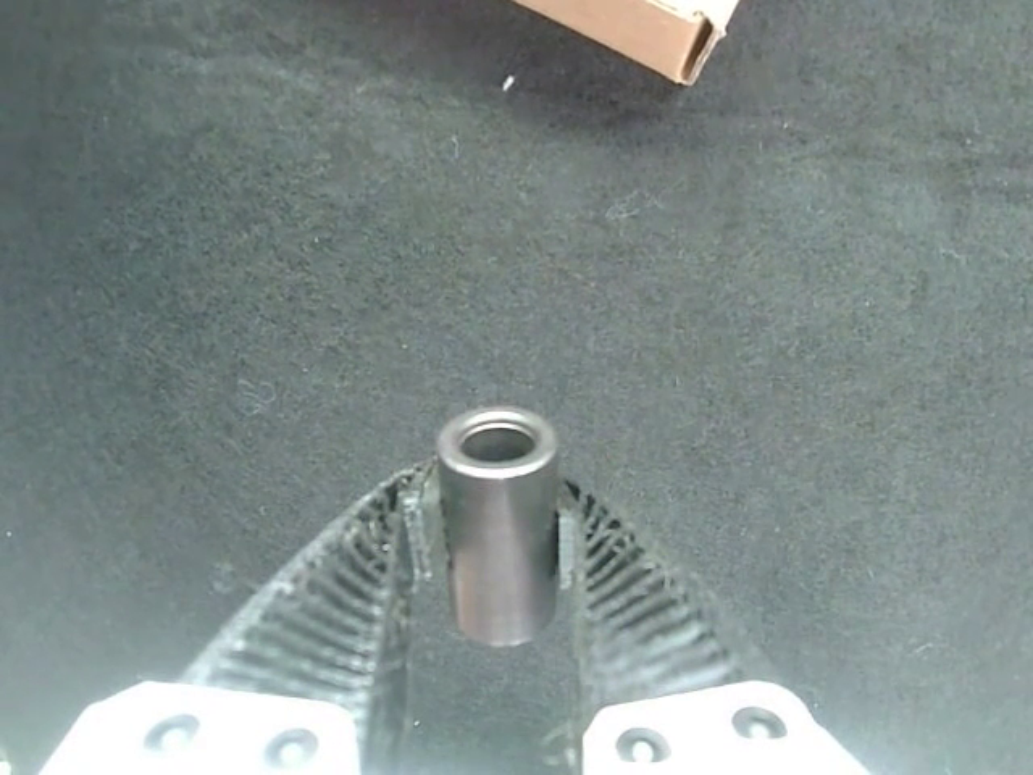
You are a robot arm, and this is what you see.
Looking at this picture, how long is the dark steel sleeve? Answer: ~1.6 in
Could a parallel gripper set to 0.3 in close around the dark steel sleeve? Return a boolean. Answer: false
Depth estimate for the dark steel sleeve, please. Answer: ~4.6 in
